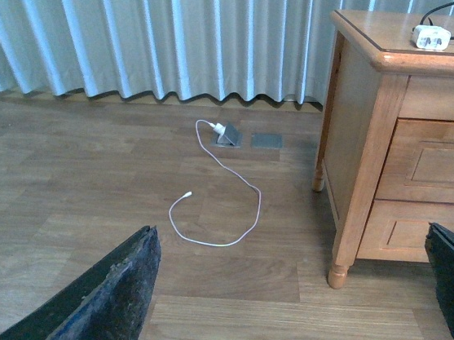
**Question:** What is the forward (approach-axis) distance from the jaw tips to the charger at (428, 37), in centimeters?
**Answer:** about 36.8cm

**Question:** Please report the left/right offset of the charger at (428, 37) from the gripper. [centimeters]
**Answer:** right: 21.3cm

